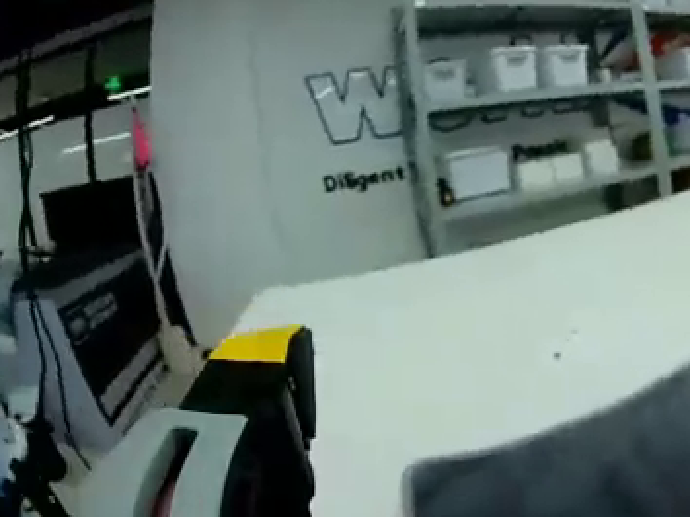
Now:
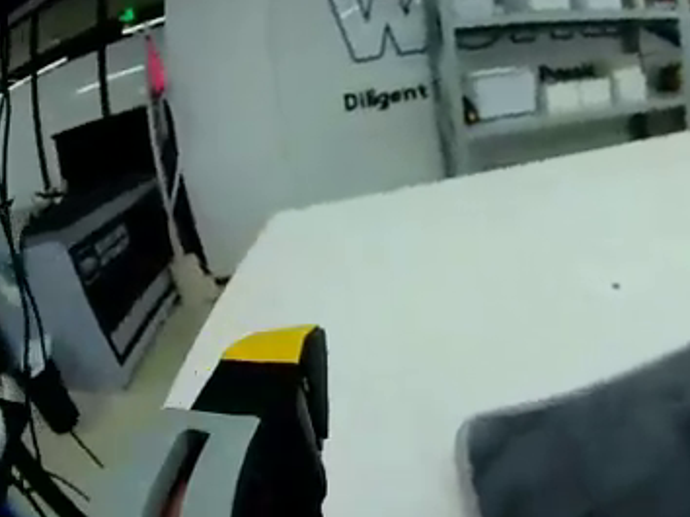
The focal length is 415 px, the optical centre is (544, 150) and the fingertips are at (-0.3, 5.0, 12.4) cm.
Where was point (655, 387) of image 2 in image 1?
[588, 437]
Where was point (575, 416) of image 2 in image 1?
[515, 460]
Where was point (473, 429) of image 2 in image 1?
[416, 472]
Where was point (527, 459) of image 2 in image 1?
[463, 495]
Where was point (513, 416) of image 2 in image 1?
[457, 461]
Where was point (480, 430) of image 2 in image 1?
[422, 472]
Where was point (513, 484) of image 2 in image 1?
[449, 514]
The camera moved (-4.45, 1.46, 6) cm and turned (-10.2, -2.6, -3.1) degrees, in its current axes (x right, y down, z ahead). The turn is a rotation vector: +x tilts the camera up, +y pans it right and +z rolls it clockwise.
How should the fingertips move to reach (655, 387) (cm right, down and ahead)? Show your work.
In image 1: (588, 437)
Lens distortion: too large to triangulate
Depth ≈ 24.8 cm
Right of the camera ≈ 7.8 cm
Down from the camera ≈ 16.5 cm
Offset = (right, down, depth) − fingertips = (7.8, 16.5, 24.8) − (-0.3, 5.0, 12.4) = (8.1, 11.5, 12.4) cm
If I closed now, would that point be between the fingertips? no
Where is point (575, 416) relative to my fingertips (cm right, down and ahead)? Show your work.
In image 1: (515, 460)
Lens distortion: too large to triangulate
Depth ≈ 23.0 cm
Right of the camera ≈ 2.0 cm
Down from the camera ≈ 17.4 cm
Offset = (right, down, depth) − fingertips = (2.0, 17.4, 23.0) − (-0.3, 5.0, 12.4) = (2.3, 12.4, 10.6) cm
If I closed now, would that point be between the fingertips? no
